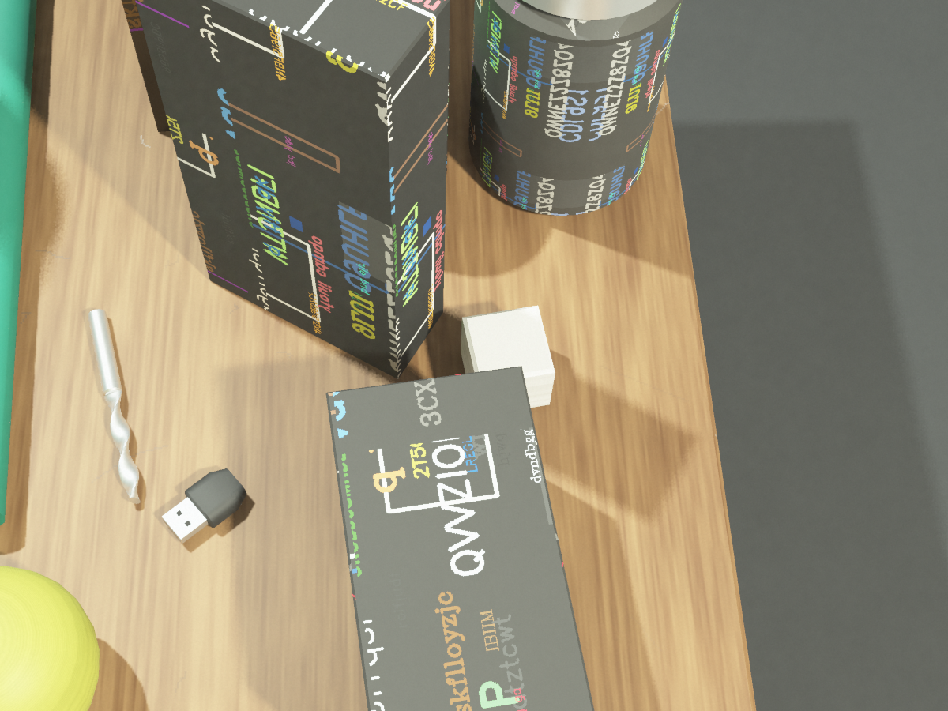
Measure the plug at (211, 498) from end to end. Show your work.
Physical span ≈ 3.0 cm
Endpoints: (171, 530), (237, 480)
Span in pixels = √((237 − 171)² + (530 − 480)²) = 83 px
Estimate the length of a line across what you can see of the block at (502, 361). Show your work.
Physical span ≈ 3.3 cm
Endpoints: (464, 367), (549, 354)
Span in pixels = √((549 − 464)² + (367 − 354)²) = 86 px
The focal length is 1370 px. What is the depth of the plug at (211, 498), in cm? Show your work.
Distance from the camera = focal length × physical span / span in pixels = 1370 × 3.0 / 83 = 49.5 cm
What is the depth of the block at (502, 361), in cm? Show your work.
Distance from the camera = focal length × physical span / span in pixels = 1370 × 3.3 / 86 = 52.6 cm
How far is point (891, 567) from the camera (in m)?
1.18
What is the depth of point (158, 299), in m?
0.55
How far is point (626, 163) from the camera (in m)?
0.56
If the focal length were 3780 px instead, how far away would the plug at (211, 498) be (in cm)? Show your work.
Distance from the camera = focal length × physical span / span in pixels = 3780 × 3.0 / 83 = 136.6 cm
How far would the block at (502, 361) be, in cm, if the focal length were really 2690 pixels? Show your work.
Distance from the camera = focal length × physical span / span in pixels = 2690 × 3.3 / 86 = 103.2 cm
